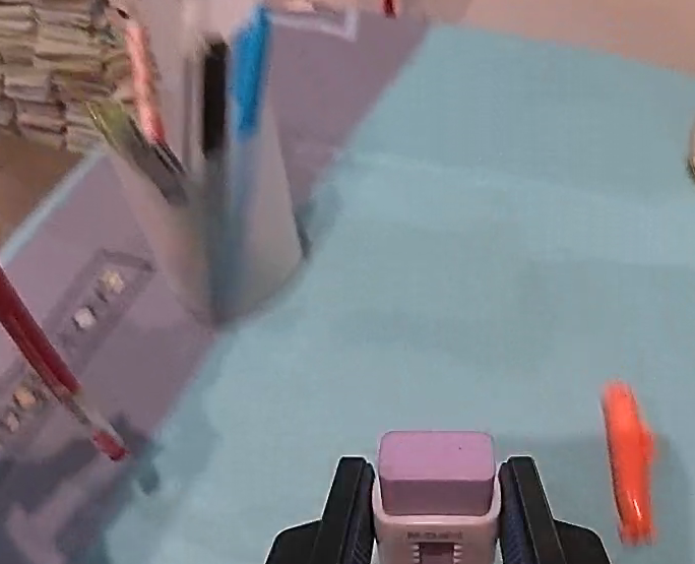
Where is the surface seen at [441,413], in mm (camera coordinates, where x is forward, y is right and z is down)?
(256, 39, 55)

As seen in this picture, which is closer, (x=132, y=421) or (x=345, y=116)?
(x=132, y=421)

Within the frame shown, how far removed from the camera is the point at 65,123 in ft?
4.35

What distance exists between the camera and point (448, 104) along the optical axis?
0.41 m

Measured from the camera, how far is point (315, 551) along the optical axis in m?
0.09

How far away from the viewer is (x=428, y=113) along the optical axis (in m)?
0.40

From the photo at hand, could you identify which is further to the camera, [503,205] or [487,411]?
[503,205]

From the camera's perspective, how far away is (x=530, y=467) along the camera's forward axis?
0.350 feet

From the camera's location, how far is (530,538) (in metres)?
0.09

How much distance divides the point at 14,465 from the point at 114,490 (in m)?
0.06

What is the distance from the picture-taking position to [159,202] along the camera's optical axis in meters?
0.25

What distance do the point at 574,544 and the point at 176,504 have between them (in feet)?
0.64

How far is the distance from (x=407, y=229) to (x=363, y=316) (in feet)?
0.20

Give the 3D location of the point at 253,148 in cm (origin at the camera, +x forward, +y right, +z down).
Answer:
(25.6, -4.0, -5.5)

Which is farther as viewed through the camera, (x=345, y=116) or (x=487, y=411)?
(x=345, y=116)

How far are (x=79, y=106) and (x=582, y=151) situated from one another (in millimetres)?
1195

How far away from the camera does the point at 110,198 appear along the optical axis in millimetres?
381

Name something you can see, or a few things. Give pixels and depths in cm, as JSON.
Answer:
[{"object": "purple eraser", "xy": [439, 501], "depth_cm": 10.3}]
